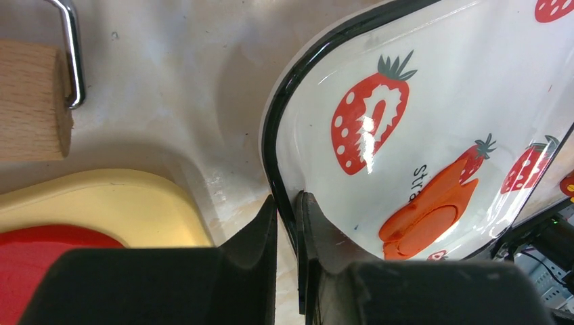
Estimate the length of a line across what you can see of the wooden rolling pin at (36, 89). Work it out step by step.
Real size ≈ 2.9 cm
Edge pixels: (36, 43), (36, 161)
Size in the image = 161 - 43 = 118 px
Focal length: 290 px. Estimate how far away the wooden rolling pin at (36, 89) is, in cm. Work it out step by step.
Distance from the camera = focal length · real size / size in the image = 290 · 2.9 / 118 = 7.1 cm
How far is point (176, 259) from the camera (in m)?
0.03
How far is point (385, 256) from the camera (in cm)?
27.3
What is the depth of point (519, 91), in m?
0.20
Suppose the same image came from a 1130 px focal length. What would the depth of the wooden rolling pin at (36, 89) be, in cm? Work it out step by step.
Distance from the camera = focal length · real size / size in the image = 1130 · 2.9 / 118 = 27.8 cm
